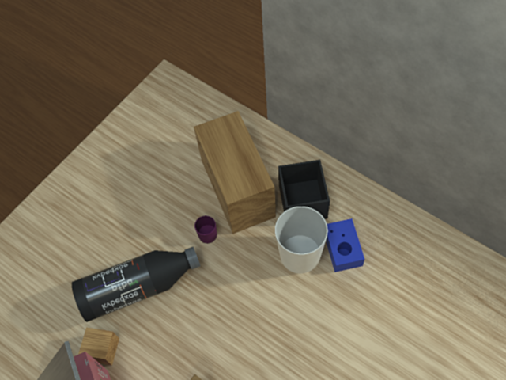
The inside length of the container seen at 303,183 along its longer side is 6.3 centimeters.
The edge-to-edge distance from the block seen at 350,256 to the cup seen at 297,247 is 1.0 centimeters.
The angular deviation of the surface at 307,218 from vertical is 4 deg.
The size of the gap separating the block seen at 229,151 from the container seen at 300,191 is 1.3 centimeters.
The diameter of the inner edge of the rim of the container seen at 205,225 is 2.8 centimeters.
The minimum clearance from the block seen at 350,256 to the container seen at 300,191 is 1.9 centimeters.
